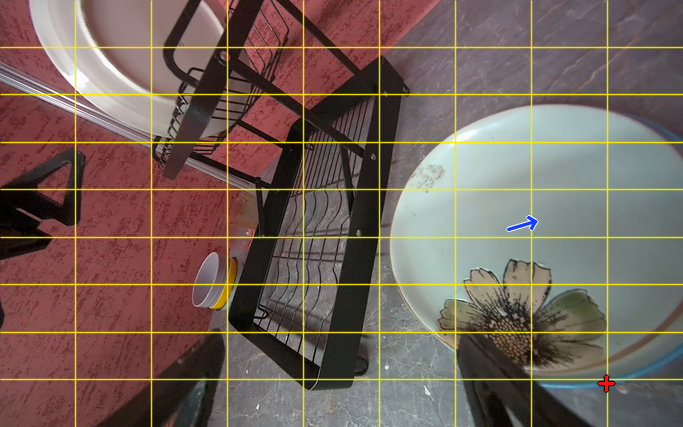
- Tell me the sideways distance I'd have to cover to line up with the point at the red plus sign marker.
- 14.8 cm right
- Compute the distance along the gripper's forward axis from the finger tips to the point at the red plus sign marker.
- Approximately 1.4 cm
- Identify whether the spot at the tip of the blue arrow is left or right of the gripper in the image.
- Right
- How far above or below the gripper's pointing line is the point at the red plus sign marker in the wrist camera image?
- 5.2 cm down
